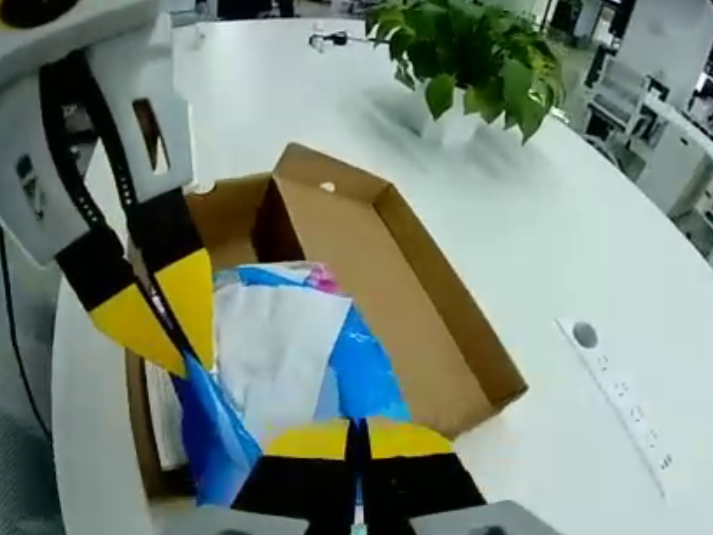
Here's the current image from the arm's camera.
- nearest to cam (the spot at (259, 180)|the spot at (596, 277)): the spot at (259, 180)
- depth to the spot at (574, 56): 397 centimeters
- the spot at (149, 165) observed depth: 10 centimeters
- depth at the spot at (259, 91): 73 centimeters
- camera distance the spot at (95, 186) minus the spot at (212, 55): -46 centimeters
